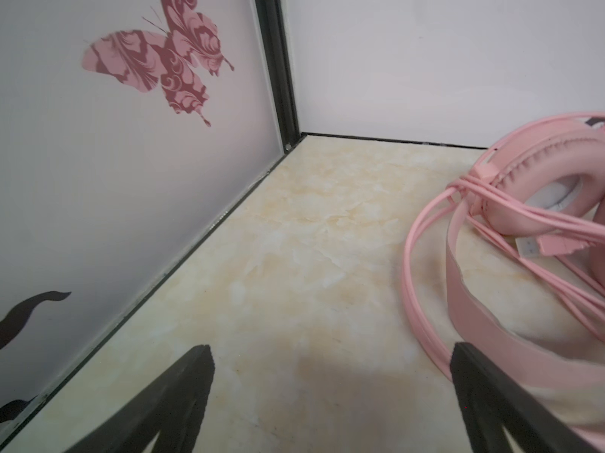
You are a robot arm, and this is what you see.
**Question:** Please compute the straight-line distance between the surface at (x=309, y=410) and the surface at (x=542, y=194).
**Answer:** around 9.2 in

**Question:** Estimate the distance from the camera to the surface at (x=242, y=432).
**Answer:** around 6.5 in

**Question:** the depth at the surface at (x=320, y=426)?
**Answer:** around 6.3 in

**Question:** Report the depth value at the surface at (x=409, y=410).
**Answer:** around 6.1 in

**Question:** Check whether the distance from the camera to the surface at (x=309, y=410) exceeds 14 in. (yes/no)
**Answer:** no

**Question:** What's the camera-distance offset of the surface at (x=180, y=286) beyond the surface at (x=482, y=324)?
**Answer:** around 4.4 in

